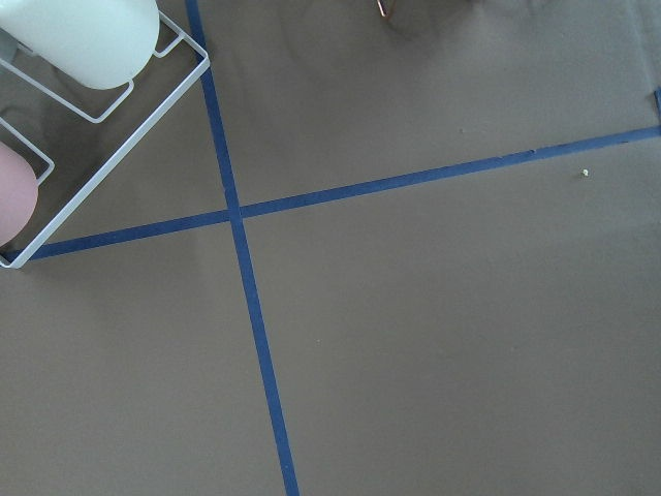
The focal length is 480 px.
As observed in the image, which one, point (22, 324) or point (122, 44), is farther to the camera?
point (22, 324)

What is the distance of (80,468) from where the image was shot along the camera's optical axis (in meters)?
0.365

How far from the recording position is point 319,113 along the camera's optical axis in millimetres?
409

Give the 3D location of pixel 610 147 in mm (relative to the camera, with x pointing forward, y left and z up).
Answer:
(436, -254, 94)

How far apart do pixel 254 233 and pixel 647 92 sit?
0.384 m

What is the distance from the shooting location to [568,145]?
0.432m

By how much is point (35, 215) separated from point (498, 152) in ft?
1.269

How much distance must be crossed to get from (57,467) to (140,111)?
0.285 meters

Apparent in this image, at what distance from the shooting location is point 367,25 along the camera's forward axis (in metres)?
0.420

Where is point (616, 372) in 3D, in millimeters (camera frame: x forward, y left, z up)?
(419, -249, -106)

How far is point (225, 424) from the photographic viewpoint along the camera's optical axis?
380mm

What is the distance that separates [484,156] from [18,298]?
399 mm

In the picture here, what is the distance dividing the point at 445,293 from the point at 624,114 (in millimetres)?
239

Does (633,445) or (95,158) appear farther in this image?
(633,445)

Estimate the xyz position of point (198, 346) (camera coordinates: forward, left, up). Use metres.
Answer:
(0.382, 0.105, -0.076)

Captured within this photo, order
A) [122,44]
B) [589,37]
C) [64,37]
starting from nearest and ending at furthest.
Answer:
[64,37]
[122,44]
[589,37]

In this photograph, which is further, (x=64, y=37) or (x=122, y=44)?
(x=122, y=44)

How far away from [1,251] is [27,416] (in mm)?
128

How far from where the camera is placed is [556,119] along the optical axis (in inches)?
17.02

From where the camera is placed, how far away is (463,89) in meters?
0.425

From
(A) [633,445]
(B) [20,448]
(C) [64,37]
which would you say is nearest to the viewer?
(C) [64,37]

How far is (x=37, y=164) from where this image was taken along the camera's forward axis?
1.240ft

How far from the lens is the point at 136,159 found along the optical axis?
38.9cm
